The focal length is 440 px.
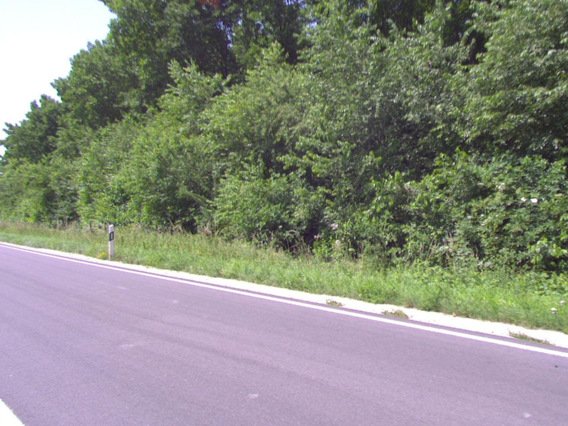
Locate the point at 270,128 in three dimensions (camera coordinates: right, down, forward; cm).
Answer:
(-46, -302, 1628)

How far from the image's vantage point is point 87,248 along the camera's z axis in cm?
1795

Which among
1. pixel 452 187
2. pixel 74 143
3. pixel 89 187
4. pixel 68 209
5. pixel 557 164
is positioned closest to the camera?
pixel 557 164

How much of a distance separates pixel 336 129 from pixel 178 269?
580 cm

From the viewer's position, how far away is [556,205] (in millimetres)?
8437

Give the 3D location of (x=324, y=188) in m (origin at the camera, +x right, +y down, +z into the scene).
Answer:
(1.44, -0.82, 15.36)

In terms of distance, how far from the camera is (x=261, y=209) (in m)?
15.0

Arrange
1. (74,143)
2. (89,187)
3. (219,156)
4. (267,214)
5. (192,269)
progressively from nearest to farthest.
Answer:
1. (192,269)
2. (267,214)
3. (219,156)
4. (89,187)
5. (74,143)

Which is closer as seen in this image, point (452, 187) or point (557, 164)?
point (557, 164)

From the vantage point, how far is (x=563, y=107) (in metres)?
10.5

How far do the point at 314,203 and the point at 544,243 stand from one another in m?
6.90

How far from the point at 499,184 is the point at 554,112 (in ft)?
9.83

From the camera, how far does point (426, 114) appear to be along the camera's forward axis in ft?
40.5

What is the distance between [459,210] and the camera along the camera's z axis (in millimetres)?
10501

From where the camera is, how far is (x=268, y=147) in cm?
1644

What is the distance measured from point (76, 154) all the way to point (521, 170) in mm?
35308

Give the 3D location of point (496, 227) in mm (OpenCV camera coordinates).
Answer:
(4850, 321, 9611)

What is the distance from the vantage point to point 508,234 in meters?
9.66

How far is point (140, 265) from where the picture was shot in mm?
13180

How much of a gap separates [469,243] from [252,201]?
7.67m

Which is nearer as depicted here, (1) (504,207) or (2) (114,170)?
(1) (504,207)

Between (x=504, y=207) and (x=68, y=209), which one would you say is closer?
(x=504, y=207)

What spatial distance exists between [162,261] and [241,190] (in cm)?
443
